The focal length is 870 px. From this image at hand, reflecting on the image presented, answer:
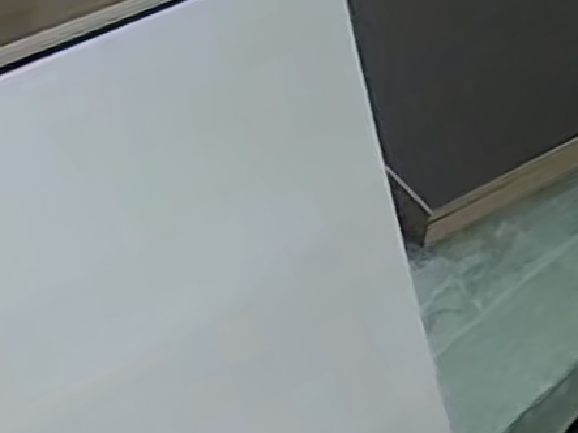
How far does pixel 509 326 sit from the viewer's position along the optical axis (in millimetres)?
586

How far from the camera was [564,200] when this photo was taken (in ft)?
2.150

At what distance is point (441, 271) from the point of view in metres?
0.619

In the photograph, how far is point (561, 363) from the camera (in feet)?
1.839

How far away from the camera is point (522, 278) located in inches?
23.93

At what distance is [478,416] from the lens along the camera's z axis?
1.800ft

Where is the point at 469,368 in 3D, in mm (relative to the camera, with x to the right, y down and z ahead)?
(116, 96, 568)

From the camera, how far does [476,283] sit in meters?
0.611

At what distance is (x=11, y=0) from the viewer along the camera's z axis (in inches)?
22.00

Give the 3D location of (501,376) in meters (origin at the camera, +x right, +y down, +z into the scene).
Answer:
(0.136, 0.100, 0.564)

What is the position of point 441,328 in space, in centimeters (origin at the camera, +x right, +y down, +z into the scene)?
(10.2, 7.3, 58.7)

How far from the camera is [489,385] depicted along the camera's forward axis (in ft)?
1.839
